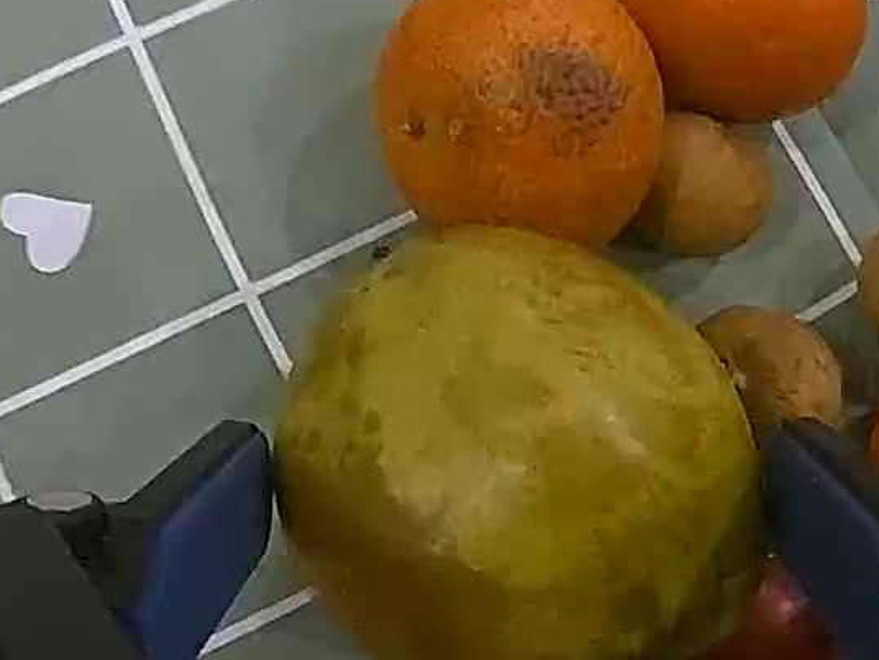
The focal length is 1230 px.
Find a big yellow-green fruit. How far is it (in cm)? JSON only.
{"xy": [514, 462], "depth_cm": 12.9}
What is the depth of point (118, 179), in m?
0.195
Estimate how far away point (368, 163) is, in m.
0.205
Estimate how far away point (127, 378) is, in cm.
18.4
